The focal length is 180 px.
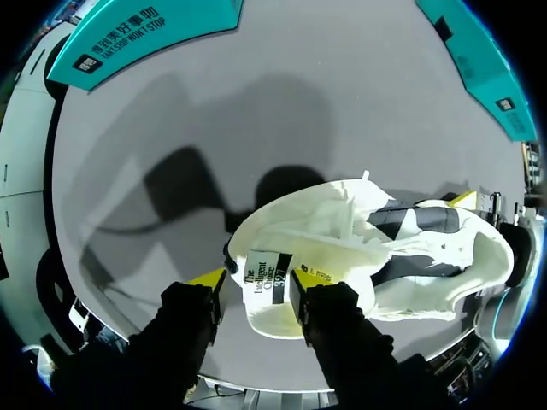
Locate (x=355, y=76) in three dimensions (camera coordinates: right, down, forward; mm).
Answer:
(97, -142, 145)

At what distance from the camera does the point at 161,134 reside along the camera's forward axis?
178mm

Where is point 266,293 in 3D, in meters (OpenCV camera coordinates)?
(-0.001, 0.059, 0.110)

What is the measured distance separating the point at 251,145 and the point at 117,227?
23.6 centimetres

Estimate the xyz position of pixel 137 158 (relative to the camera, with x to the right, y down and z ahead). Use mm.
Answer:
(-169, -60, 186)

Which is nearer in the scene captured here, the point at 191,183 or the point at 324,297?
the point at 324,297

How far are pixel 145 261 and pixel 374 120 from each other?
334 mm

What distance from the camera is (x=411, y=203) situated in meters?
0.155

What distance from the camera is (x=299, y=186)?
16.9 centimetres

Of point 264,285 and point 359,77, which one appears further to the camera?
point 359,77

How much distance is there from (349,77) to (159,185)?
0.250m

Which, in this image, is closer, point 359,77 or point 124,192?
point 359,77

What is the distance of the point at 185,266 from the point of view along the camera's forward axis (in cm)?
19.5

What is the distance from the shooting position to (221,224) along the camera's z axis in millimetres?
182

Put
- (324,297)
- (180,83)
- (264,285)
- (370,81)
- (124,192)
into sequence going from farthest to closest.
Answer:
(124,192), (180,83), (370,81), (264,285), (324,297)

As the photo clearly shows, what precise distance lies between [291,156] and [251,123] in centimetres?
5.2

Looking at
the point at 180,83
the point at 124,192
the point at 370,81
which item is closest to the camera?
the point at 370,81

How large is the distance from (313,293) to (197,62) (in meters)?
0.259

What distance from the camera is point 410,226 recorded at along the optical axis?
0.490 feet

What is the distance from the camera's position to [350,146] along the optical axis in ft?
0.518

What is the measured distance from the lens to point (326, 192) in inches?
6.20

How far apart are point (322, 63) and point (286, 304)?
0.764 feet

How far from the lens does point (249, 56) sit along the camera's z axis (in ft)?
0.509
